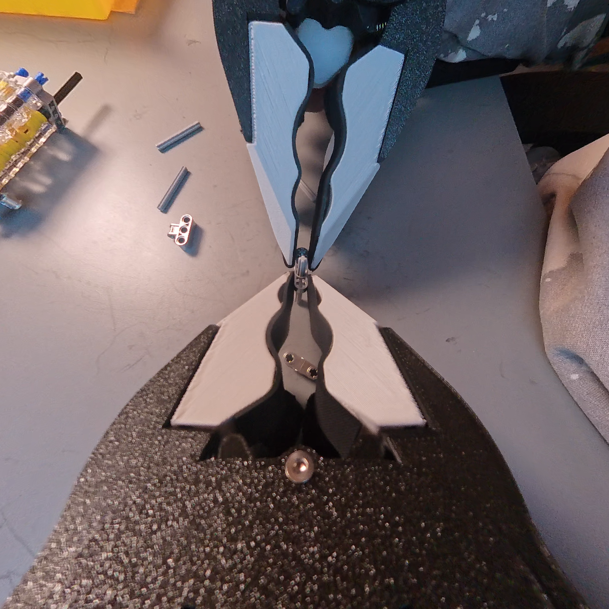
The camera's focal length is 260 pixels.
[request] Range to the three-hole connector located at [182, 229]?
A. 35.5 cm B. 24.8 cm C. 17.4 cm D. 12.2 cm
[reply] C
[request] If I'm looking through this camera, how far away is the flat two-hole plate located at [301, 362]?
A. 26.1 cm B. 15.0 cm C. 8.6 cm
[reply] B
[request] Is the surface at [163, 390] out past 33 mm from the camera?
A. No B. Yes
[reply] B
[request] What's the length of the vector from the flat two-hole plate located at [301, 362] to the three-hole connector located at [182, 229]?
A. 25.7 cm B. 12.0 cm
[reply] B
